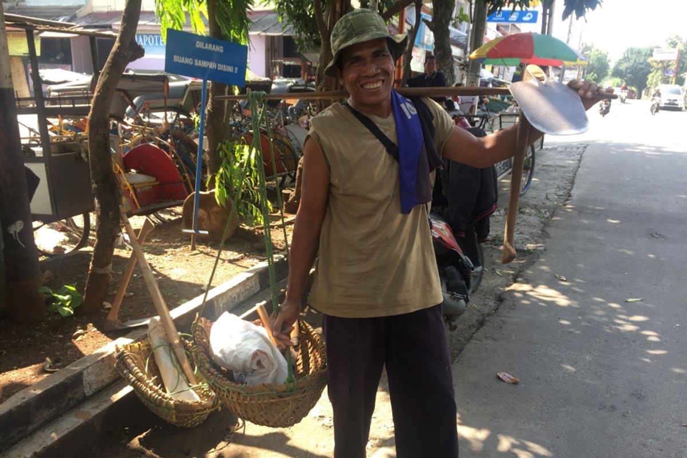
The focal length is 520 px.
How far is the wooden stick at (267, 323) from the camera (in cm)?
276.4
